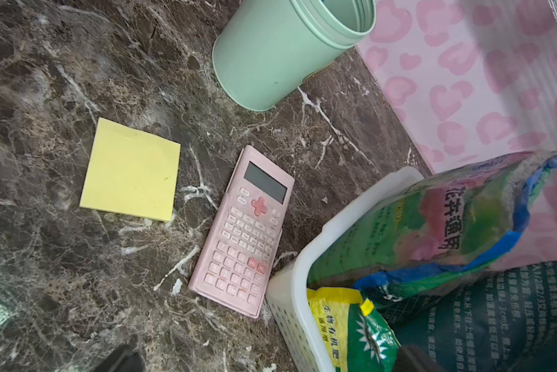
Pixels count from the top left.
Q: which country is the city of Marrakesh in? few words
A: Morocco
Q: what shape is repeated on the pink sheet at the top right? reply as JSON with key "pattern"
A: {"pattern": "hearts"}
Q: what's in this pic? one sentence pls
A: A dark marbled surface with a pink calculator, a yellow sticky note pad, a pale green container and a white basket holding some colourful packages, next to a pink patterned sheet.
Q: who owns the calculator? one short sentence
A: I can't tell who owns it from the photo.
